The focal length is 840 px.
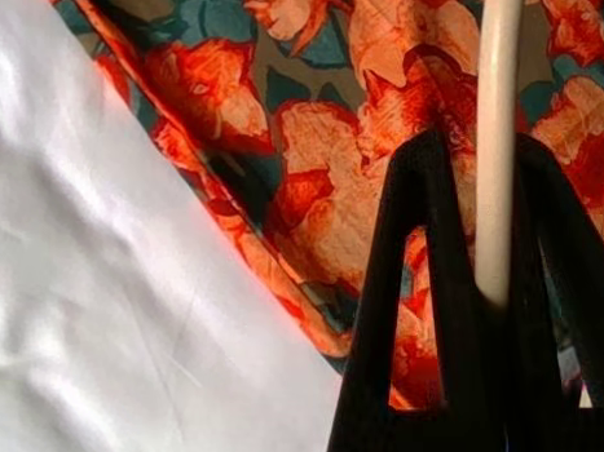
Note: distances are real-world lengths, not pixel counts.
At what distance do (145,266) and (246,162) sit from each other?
69 millimetres

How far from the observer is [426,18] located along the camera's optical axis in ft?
1.43

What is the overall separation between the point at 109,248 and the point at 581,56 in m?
0.28

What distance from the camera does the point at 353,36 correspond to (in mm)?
431

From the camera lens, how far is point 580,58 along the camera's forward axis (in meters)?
0.47

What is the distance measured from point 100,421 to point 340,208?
0.490 ft

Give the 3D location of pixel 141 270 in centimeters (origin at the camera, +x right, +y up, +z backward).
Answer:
(-7.3, -2.0, -40.2)

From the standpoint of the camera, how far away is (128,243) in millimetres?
403

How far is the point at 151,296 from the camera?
40.2 centimetres

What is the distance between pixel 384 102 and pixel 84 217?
0.513ft

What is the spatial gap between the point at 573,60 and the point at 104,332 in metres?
0.29

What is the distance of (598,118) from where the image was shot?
0.47m

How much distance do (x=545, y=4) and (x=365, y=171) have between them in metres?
0.15

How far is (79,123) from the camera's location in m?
0.40

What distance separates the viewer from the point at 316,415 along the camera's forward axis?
1.369 feet

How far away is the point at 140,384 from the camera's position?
1.301 ft

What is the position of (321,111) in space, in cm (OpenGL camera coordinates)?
(1.1, 5.8, -42.6)

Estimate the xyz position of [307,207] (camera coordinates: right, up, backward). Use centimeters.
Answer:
(0.4, 1.0, -42.2)
